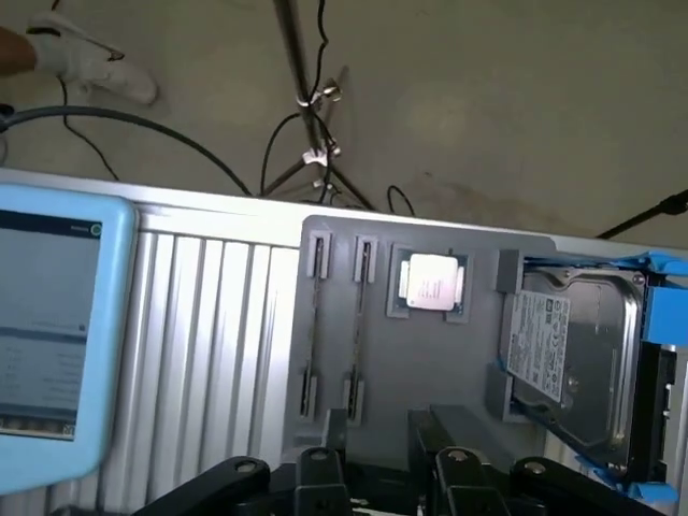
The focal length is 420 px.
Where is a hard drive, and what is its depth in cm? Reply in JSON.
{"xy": [570, 346], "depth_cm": 24.1}
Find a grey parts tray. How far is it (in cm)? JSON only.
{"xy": [421, 359], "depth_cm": 34.2}
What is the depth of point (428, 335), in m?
0.342
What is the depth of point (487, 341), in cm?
34.3
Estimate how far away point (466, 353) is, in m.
0.343
